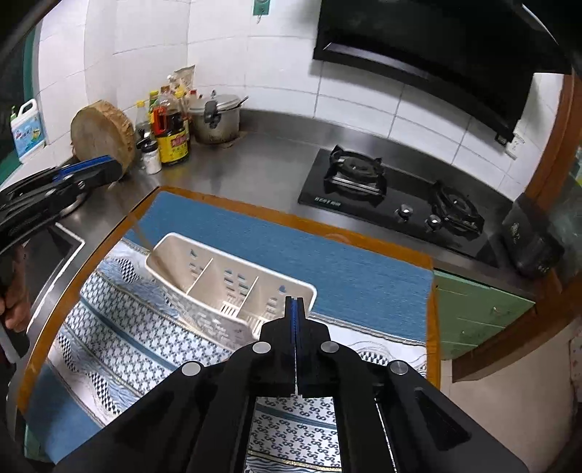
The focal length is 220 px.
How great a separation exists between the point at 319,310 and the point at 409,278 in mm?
197

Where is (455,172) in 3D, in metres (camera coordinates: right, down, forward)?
(0.739, -0.338, 0.759)

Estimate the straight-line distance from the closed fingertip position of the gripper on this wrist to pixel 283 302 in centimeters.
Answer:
13.0

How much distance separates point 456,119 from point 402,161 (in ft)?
1.10

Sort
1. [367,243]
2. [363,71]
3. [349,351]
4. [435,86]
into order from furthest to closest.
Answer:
[363,71] > [435,86] > [367,243] > [349,351]

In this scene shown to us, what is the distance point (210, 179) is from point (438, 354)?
737 millimetres

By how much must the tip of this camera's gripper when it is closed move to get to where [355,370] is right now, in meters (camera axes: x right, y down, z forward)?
(0.021, 0.005, -0.063)

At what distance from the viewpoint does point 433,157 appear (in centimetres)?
76.0

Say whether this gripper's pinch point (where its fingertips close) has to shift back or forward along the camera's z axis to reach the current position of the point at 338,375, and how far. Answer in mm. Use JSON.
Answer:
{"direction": "back", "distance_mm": 64}

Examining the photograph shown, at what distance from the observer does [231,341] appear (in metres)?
0.26

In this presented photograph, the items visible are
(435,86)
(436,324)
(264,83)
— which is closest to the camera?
(436,324)

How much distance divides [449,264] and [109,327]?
2.660ft

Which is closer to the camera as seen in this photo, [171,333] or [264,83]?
[171,333]

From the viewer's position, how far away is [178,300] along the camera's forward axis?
235 mm

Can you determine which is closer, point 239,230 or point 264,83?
point 239,230

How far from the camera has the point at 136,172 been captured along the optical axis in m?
0.64

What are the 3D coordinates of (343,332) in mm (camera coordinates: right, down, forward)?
(86, 137, 337)

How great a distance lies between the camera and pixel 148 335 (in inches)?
11.43

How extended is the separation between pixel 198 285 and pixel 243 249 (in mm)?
181

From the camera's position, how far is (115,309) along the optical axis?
0.30 m

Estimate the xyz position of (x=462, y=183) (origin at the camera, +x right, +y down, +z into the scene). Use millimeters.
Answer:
(797, -296, 774)

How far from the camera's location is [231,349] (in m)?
0.30

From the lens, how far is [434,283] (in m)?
0.42

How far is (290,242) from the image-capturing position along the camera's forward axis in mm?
444

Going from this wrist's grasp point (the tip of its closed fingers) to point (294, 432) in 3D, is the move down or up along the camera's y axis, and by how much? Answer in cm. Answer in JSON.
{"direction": "down", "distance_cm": 21.4}

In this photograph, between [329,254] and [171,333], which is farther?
[329,254]

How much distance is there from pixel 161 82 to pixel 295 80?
57.9 centimetres
